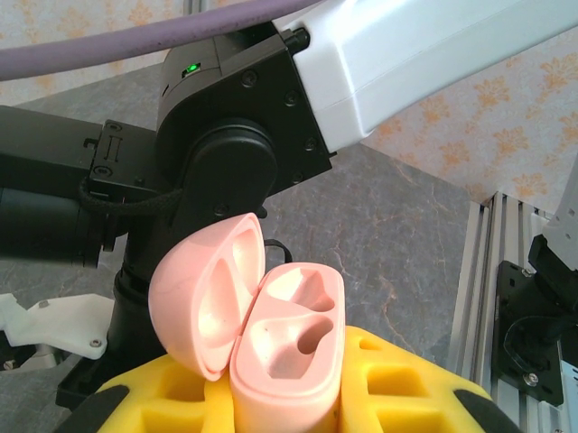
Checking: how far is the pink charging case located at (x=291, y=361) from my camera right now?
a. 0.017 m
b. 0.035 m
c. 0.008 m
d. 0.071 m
d.
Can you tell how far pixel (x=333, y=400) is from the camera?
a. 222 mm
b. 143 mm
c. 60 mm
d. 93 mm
c.
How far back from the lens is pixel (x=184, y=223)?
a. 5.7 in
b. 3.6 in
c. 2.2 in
a.
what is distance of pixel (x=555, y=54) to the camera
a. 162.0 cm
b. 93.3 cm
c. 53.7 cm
c.
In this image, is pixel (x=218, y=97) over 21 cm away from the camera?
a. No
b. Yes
a.
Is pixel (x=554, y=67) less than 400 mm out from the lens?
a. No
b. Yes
a.
